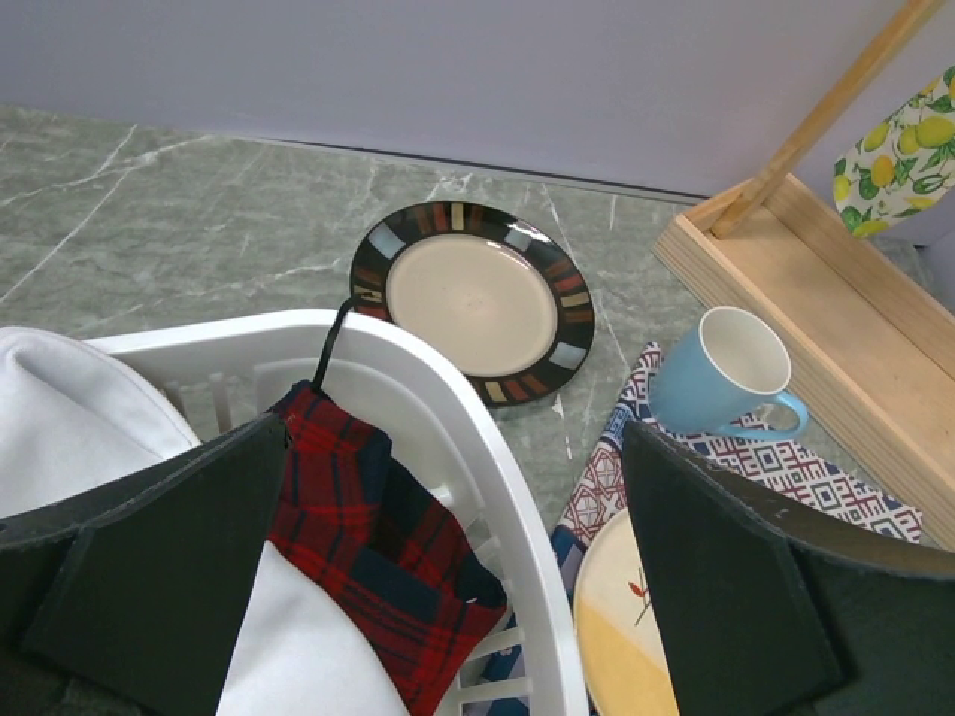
Hey, the gripper's getting a bit close to the white basket near (390, 379) — which way should it scoot sideways to back off? Right.
Relative to the white cloth near (84, 424), tell me if the white basket near (390, 379) is right or left in the image. Right.
Picture-wise, is the round dark-rimmed plate near (458, 272) up or down from the white cloth near (84, 424)? Up.
With respect to the camera, is the round dark-rimmed plate near (458, 272) moved farther or closer when it's brought to the white basket near (390, 379)? Closer.
The round dark-rimmed plate near (458, 272): which way does the blue mug near (697, 373) have to move to get there, right or left? Left.
If the white cloth near (84, 424) stays put, does the round dark-rimmed plate near (458, 272) need a nudge closer to the camera or farther from the camera to meet it? Closer.
